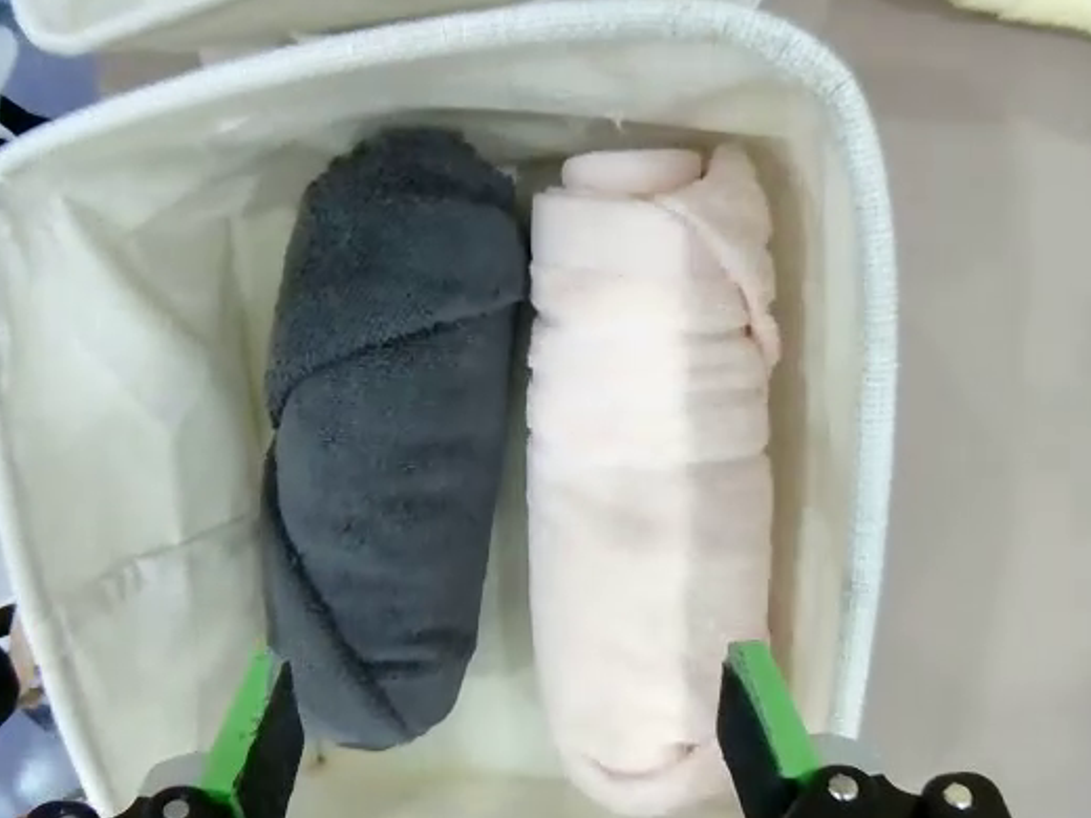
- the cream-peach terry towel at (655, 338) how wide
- About 7.2 centimeters.
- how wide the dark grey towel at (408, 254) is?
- About 7.2 centimeters.
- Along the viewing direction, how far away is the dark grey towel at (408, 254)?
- About 20.2 centimeters.
